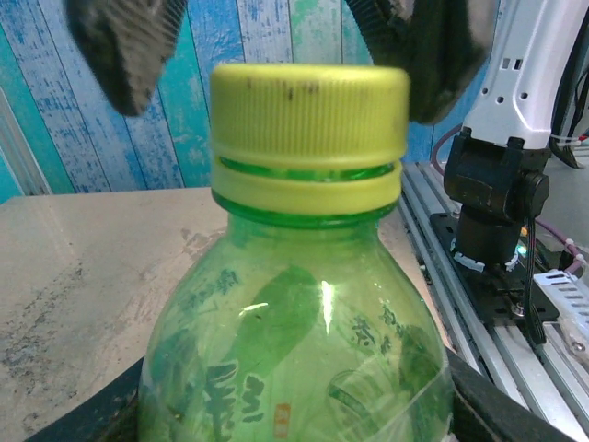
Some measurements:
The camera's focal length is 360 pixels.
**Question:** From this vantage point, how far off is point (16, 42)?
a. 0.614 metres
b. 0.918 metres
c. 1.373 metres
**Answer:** a

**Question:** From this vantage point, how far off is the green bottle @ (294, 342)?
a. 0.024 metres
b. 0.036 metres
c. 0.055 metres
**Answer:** c

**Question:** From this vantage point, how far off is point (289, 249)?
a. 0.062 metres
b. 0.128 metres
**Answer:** a

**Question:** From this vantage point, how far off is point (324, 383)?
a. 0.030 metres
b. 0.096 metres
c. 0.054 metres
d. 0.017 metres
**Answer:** c

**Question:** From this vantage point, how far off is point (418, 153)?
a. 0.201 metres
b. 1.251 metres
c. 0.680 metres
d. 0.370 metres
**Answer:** c

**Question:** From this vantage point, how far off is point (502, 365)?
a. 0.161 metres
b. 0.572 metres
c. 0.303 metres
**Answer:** c

